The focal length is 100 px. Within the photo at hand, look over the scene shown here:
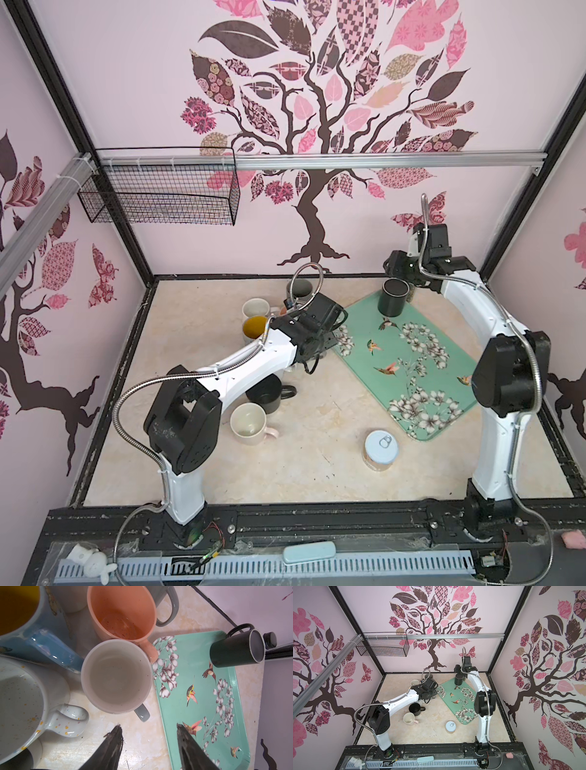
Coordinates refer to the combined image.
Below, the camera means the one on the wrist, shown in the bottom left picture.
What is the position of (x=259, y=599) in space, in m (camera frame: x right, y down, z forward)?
(0.368, -0.230, 0.338)

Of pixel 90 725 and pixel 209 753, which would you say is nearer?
pixel 90 725

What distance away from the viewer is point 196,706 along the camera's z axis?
289 mm

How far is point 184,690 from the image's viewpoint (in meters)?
0.276

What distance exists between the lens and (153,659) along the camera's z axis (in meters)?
0.157

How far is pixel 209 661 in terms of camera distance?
32.1 cm

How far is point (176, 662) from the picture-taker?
27.1 cm

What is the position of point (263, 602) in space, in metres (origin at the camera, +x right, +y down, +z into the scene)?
(0.390, -0.222, 0.343)

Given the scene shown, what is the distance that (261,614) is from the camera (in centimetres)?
37.5

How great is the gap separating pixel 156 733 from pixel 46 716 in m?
0.209

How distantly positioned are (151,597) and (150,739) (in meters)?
0.259

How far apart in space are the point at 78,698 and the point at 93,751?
0.320 ft

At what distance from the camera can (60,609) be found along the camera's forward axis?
4.35 inches

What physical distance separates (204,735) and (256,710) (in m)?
0.312

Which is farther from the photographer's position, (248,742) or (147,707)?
(248,742)

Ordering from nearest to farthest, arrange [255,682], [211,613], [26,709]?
[26,709] < [211,613] < [255,682]

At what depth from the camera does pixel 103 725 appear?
201 mm
